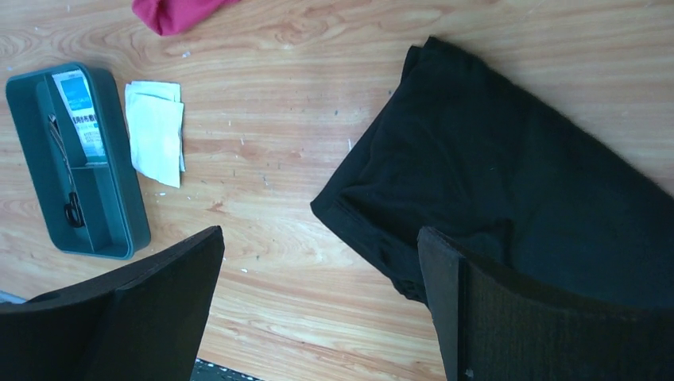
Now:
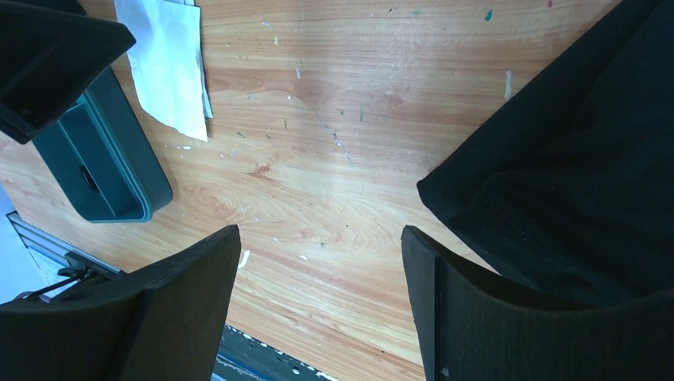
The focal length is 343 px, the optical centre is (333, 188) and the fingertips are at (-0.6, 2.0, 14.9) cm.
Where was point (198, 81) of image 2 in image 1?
[177, 147]
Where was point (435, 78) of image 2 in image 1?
[316, 143]
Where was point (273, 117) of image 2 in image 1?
[226, 169]
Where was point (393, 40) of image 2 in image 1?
[293, 124]
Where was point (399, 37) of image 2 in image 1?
[296, 122]
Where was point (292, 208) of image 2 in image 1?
[237, 232]
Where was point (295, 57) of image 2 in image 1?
[240, 132]
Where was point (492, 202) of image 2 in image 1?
[340, 203]
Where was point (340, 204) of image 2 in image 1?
[269, 224]
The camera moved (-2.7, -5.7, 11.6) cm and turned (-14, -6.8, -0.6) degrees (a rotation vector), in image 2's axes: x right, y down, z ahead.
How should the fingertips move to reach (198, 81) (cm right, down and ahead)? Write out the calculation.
Same point in image 1: (177, 147)
Lens distortion: small
Without the rotation = (177, 147) rotated by (14, 6.8, 0.6) degrees = (217, 60)
Parallax in y = 60 − 81 = -21 px
Pixels from centre = 60 − 188 = -128 px
Depth = (focal length × move down − pixels from centre × move ahead) ÷ parallax = (343 × (-5.7) − (-128) × 11.6) ÷ (-21) = (-1955.1 − (-1484.8)) ÷ (-21) = -470.3 ÷ (-21) = 22.4 cm
Right of the camera = (x − centre x) × depth ÷ focal length = (198 − 333) × 22.4 ÷ 343 = -8.8 cm
Down from the camera = (y − centre y) × depth ÷ focal length = (81 − 188) × 22.4 ÷ 343 = -7.0 cm
Offset = (right, down, depth) − fingertips = (-8.8, -7.0, 22.4) − (-0.6, 2.0, 14.9) = (-8.2, -9.0, 7.5) cm
Between the fingers? no
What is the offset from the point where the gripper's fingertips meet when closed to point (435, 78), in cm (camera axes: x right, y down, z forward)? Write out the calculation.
Same point in image 1: (316, 143)
Lens distortion: small
Without the rotation = (316, 143) rotated by (14, 6.8, 0.6) degrees = (358, 53)
Parallax in x = 358 − 435 = -77 px
Pixels from centre = 358 − 333 = 25 px
Depth = (focal length × move right − pixels from centre × move ahead) ÷ parallax = (343 × (-2.7) − 25 × 11.6) ÷ (-77) = (-926.1 − 290) ÷ (-77) = -1216.1 ÷ (-77) = 15.8 cm
Right of the camera = (x − centre x) × depth ÷ focal length = (435 − 333) × 15.8 ÷ 343 = 4.7 cm
Down from the camera = (y − centre y) × depth ÷ focal length = (78 − 188) × 15.8 ÷ 343 = -5.1 cm
Offset = (right, down, depth) − fingertips = (4.7, -5.1, 15.8) − (-0.6, 2.0, 14.9) = (5.3, -7.1, 0.9) cm
Between the fingers? no
